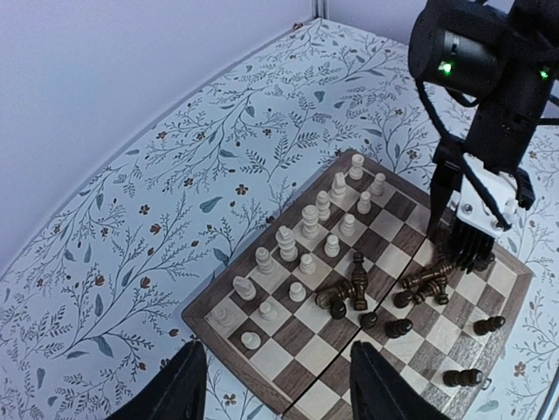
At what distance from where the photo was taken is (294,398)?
9.06 inches

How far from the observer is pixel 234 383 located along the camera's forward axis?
264 mm

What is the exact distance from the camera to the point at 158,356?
0.284 metres

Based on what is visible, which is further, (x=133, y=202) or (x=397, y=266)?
(x=133, y=202)

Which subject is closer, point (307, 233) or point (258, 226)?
point (307, 233)

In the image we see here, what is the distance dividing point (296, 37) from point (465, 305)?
1.990 feet

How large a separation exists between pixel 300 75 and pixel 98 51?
35.1 cm

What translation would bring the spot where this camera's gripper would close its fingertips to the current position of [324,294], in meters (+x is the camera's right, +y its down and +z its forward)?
(0.044, 0.031, 0.173)

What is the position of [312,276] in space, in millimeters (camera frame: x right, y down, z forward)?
(35, 70, 292)

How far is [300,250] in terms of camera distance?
30.8 centimetres

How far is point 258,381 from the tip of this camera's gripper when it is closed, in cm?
18.6

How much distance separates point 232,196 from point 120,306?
0.202 metres

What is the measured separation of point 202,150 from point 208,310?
0.801 ft

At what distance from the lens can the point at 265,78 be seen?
0.515 meters

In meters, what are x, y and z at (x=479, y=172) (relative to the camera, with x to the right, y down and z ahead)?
(0.164, -0.026, 0.202)

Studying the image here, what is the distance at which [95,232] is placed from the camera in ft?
1.246

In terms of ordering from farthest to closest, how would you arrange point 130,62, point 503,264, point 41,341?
point 130,62 > point 41,341 > point 503,264

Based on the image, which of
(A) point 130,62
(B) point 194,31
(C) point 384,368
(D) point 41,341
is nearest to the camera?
(C) point 384,368

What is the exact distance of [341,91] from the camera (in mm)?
473

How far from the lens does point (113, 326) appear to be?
1.001 feet

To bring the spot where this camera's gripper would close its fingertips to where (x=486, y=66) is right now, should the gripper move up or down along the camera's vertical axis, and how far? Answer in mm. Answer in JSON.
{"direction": "up", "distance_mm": 146}

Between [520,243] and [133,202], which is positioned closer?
[520,243]

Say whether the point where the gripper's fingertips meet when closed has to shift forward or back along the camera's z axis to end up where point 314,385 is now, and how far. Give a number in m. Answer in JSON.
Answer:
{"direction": "forward", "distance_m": 0.141}

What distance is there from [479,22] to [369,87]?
0.350 m

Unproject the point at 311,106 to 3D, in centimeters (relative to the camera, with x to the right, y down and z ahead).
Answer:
(5.5, -15.9, 46.0)

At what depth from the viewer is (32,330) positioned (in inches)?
12.02

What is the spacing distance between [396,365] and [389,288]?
7.7 cm
